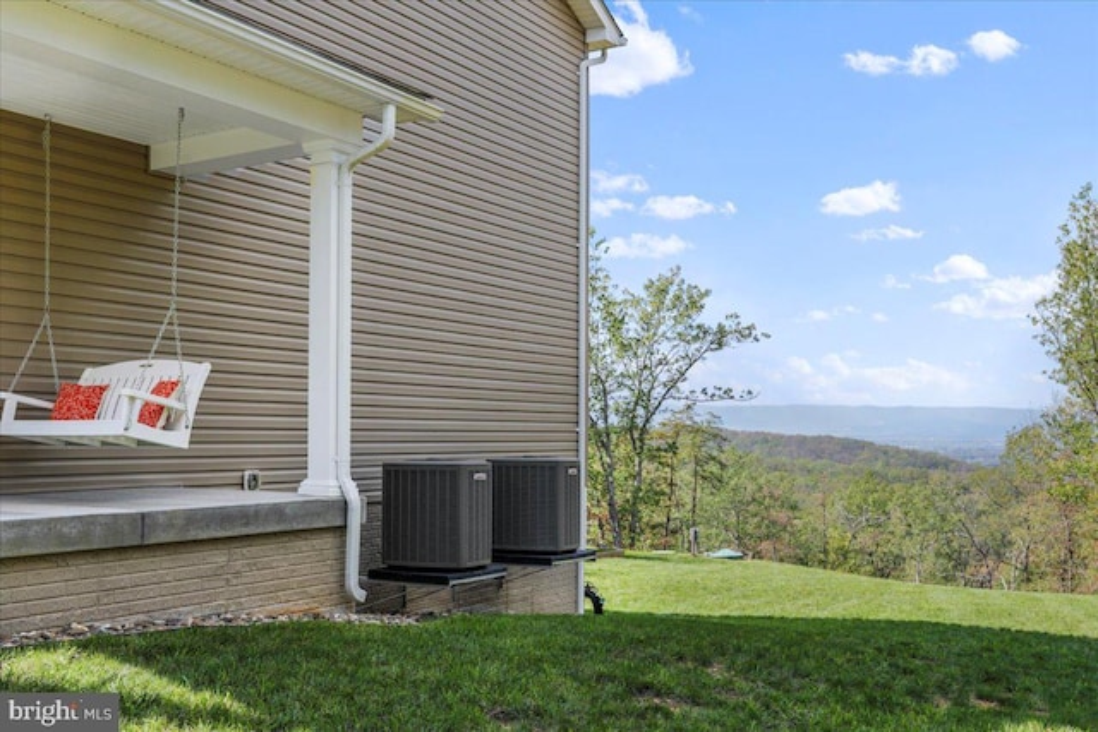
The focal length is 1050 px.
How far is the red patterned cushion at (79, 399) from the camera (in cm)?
544.5
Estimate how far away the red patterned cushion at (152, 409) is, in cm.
535.9
